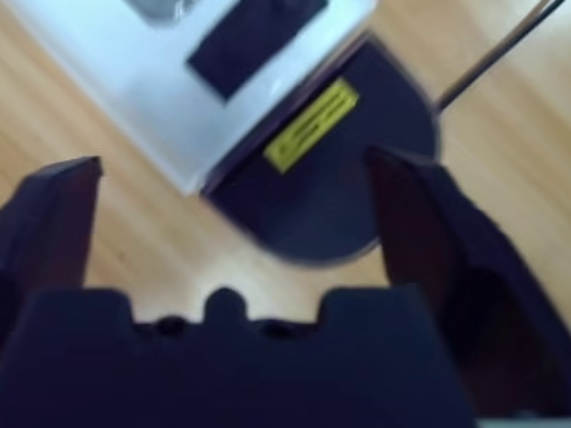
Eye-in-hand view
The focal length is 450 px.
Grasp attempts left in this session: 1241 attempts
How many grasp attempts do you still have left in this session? I have 1241 grasp attempts left in this session.
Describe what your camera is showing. A pale, silvery object with a dark rectangle on it sits on a light wood-toned surface, next to a dark rounded part with a yellow strip. A thin dark line, perhaps a cord, runs off to the upper right. The view is blurry, so I can't tell exactly what the object is.
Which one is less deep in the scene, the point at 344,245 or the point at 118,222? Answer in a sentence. Looking at the point at 344,245 and the point at 118,222, what sits nearer the lens is the point at 344,245.
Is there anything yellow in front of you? Yes, there is a yellow strip on a dark, rounded part.
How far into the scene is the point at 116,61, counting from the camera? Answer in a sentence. In this image, the depth of the point at 116,61 is roughly 14.5 centimeters.
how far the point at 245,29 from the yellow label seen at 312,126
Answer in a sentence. The point at 245,29 and the yellow label seen at 312,126 are 6.6 centimeters apart.
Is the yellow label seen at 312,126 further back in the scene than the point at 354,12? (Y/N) Y
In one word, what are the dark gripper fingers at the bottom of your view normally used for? Grasping
